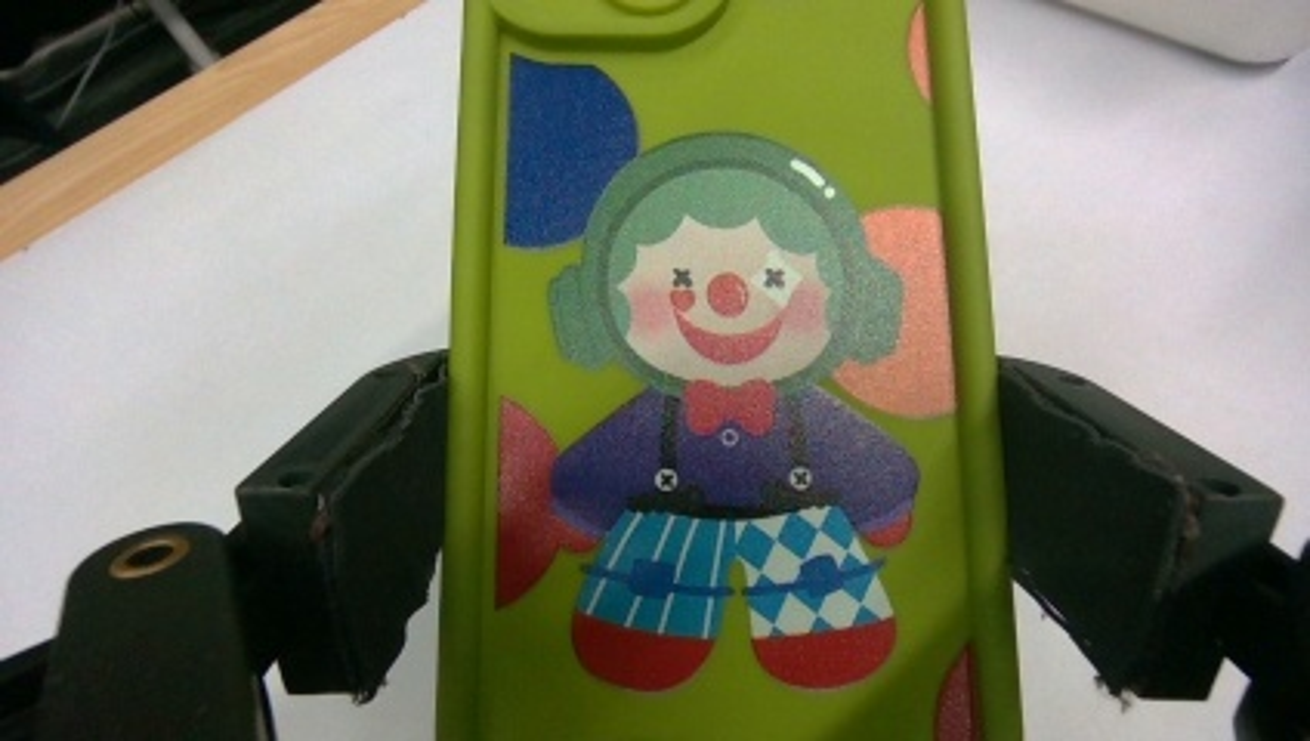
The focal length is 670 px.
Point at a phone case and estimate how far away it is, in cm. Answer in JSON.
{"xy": [724, 578], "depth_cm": 7.5}
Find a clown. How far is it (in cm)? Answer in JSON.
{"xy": [730, 291], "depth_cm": 8.0}
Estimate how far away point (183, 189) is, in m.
0.286
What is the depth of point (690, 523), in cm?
7.6
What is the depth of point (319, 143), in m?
0.289
